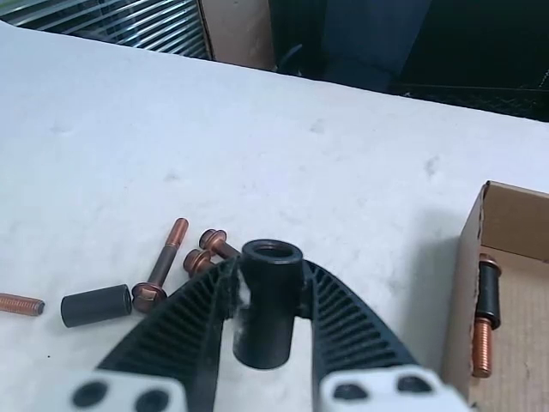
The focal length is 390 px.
The distance from pixel (13, 148) to the black sleeve @ (270, 301) is 33.8 centimeters.
The distance from pixel (156, 320) to pixel (46, 305) is 16.9 centimeters.
Measured from the camera, the closer of pixel (13, 148) and the black sleeve @ (270, 301) is the black sleeve @ (270, 301).
In the depth comparison of pixel (368, 13) and pixel (156, 320), the closer one is pixel (156, 320).
